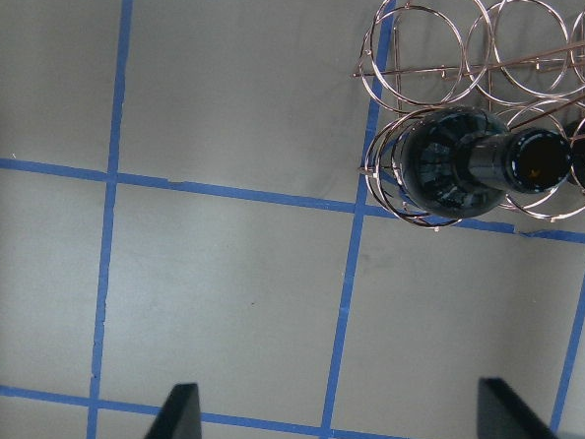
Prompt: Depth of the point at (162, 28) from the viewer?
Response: about 0.429 metres

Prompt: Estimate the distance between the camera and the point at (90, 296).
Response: about 0.467 metres

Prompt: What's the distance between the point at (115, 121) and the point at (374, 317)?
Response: about 0.319 metres

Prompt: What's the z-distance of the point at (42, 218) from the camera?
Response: about 0.457 metres

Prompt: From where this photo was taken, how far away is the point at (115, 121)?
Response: about 0.442 metres

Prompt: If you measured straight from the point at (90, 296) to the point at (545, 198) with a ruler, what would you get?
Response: about 0.460 metres

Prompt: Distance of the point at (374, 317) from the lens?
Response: about 0.460 metres

